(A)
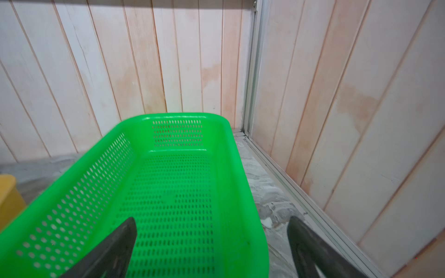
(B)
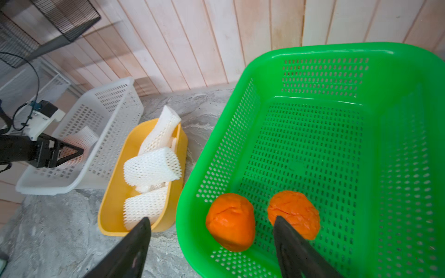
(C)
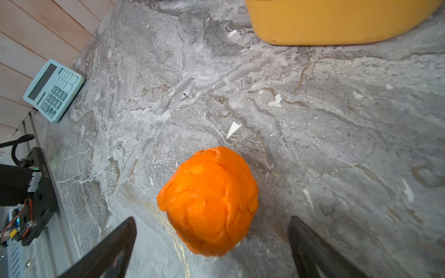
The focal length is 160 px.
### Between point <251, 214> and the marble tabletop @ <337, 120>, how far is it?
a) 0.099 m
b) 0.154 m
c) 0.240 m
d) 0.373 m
a

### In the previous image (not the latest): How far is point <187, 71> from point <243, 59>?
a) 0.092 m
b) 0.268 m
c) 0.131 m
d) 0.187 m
d

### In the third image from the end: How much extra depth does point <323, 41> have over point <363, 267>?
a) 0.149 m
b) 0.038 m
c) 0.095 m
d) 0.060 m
d

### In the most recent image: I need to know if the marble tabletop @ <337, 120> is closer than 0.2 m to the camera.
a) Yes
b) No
a

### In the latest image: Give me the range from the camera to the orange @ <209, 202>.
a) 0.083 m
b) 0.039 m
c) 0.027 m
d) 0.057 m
a

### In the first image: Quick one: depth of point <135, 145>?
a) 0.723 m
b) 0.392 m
b

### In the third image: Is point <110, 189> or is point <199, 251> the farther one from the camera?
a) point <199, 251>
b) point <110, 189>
b

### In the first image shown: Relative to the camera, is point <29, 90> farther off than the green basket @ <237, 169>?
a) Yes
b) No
a

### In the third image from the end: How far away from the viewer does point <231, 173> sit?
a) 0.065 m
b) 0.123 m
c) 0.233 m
c

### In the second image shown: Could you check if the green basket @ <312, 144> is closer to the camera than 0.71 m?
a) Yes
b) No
a

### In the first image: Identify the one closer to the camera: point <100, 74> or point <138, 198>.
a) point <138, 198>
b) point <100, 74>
a

